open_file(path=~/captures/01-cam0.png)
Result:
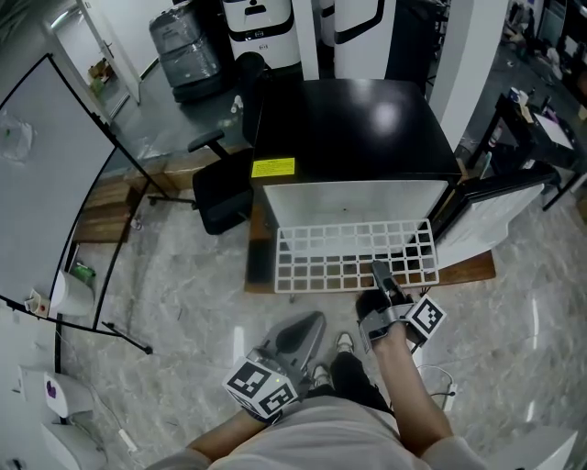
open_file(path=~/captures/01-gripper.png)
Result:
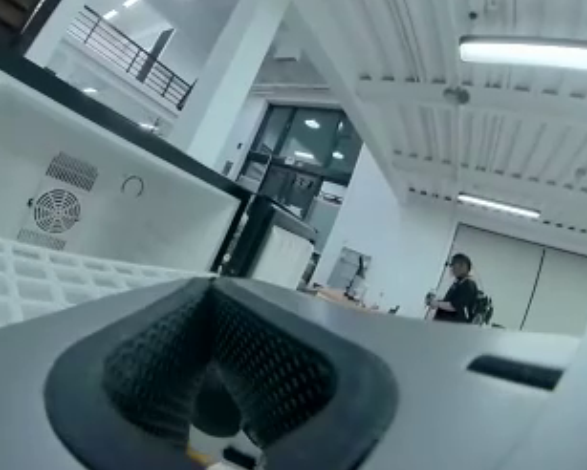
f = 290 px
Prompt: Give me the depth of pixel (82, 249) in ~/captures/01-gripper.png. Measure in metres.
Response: ~0.45 metres.

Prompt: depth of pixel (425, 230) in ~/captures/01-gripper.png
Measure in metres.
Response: ~5.67 metres.

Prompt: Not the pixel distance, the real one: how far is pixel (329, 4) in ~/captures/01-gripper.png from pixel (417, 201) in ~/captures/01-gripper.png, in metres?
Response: ~4.49 metres.

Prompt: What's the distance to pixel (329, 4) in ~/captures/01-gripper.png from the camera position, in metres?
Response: ~1.85 metres.

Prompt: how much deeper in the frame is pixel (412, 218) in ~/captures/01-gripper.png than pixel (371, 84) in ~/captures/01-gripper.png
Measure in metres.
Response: ~2.94 metres.

